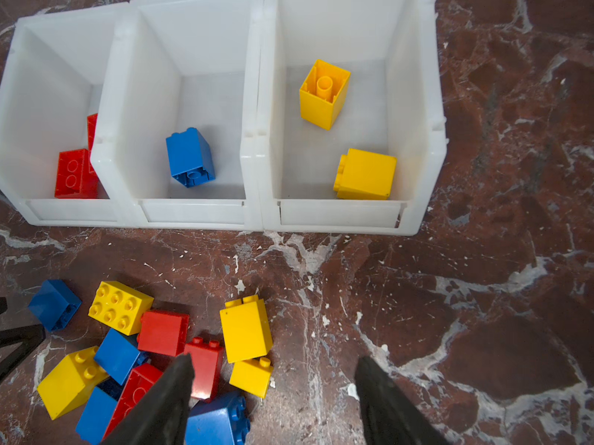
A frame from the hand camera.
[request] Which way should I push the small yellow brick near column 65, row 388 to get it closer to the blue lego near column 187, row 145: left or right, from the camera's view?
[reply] right
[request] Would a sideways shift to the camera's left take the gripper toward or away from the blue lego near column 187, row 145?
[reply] toward
